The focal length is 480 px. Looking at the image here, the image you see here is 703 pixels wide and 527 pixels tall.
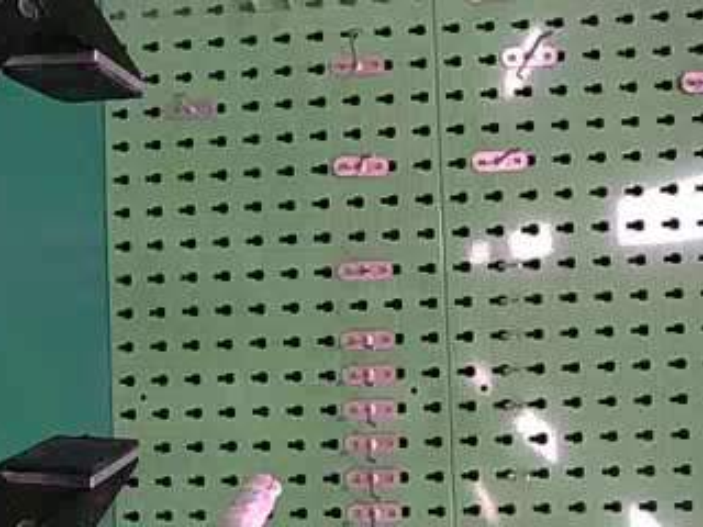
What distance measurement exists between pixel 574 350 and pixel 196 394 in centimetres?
55.2

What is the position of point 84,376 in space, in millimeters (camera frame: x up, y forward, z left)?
(-154, 653, 364)

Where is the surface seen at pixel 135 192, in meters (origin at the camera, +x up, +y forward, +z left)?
(0.107, 0.716, 0.322)

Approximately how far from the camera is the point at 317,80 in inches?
27.56

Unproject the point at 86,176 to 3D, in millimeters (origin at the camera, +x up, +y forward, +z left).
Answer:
(121, 671, 370)

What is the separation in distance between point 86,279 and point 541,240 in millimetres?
641

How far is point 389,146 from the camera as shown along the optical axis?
0.690m

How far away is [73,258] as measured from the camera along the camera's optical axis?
637 mm

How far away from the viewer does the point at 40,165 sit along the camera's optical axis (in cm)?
58.3

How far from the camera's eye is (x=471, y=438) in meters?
0.696

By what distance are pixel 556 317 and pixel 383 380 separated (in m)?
0.265

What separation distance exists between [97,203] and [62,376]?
0.248 m

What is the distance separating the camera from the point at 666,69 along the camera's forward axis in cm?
66.4

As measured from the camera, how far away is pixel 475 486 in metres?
0.669

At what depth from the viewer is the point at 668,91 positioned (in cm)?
66.4

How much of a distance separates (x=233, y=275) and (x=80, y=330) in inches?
8.42

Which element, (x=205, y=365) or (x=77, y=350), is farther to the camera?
(x=205, y=365)

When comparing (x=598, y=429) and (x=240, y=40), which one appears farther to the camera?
(x=240, y=40)

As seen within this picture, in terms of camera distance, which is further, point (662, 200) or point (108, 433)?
point (108, 433)

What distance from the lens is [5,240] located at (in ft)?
1.735

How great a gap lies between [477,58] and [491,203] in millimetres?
213
